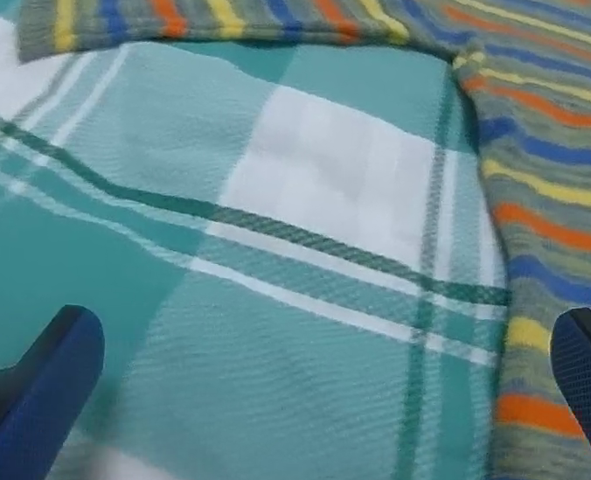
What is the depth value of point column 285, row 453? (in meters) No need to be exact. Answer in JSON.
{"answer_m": 0.13}
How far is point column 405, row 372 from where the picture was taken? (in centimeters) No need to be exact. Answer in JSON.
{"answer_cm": 15}
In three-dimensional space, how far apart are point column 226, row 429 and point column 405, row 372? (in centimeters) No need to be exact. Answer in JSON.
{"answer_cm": 6}
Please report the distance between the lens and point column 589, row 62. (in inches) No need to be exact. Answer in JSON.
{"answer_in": 11}
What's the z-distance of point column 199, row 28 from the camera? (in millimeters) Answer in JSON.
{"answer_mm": 239}
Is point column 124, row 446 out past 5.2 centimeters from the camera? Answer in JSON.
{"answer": true}
